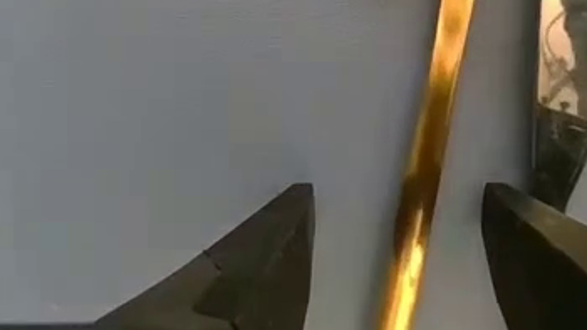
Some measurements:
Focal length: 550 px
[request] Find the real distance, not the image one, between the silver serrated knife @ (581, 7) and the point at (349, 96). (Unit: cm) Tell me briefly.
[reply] Around 5 cm, point to point.
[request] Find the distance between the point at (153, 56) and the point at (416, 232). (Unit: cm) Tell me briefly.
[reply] 6 cm or so.
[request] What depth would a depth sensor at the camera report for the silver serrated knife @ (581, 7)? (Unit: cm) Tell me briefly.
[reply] Roughly 9 cm from the viewpoint.
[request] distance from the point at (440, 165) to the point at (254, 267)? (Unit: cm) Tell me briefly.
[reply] Around 5 cm, point to point.
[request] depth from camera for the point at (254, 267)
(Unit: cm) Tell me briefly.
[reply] I'd say 7 cm.
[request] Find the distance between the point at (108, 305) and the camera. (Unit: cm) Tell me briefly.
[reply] 13 cm from the camera.
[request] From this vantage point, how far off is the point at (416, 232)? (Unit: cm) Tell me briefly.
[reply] That's 11 cm.
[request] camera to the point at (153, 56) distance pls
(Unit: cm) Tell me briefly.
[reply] It's roughly 11 cm from the lens.
